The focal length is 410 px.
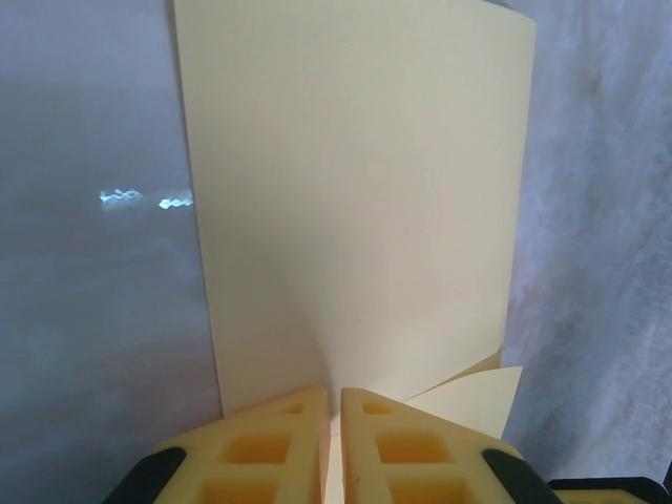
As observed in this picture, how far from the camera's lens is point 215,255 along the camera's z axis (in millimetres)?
73

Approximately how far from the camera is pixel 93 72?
0.057m

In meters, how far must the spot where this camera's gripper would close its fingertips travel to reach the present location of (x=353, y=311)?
0.022

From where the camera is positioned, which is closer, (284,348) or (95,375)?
(95,375)

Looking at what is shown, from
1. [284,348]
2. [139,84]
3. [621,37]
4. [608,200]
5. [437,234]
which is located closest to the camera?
[139,84]

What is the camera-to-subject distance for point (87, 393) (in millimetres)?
64

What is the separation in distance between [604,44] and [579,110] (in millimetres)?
28

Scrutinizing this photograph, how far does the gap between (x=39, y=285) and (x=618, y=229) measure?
22.9cm

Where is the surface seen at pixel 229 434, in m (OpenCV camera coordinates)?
(-0.017, 0.030, 0.068)

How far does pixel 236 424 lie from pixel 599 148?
0.174 meters

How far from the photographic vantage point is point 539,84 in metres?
0.130

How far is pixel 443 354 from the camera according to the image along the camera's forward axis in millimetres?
121

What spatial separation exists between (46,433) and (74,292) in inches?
0.86

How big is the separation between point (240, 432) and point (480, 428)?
10.6 centimetres

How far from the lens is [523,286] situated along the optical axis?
0.479ft

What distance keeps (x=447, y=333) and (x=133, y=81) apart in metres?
0.100

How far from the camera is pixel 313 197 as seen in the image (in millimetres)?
84

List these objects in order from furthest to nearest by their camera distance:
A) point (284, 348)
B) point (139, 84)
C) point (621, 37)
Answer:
point (621, 37)
point (284, 348)
point (139, 84)

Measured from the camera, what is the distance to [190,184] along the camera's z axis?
68mm

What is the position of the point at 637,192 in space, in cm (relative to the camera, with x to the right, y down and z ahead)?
(15.5, -3.2, 20.5)

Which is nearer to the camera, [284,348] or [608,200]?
[284,348]

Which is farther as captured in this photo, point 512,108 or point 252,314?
point 512,108

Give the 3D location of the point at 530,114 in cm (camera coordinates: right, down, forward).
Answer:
(6.4, -4.5, 13.0)

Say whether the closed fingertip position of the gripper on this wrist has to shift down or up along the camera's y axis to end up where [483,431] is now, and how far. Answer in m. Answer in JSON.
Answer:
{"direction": "down", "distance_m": 0.028}

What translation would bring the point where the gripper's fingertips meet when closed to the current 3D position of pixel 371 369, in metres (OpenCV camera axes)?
(0.010, -0.006, 0.009)

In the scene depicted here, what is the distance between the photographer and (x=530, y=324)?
155 millimetres

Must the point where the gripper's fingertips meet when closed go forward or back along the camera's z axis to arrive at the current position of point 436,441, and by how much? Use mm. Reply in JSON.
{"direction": "back", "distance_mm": 27}
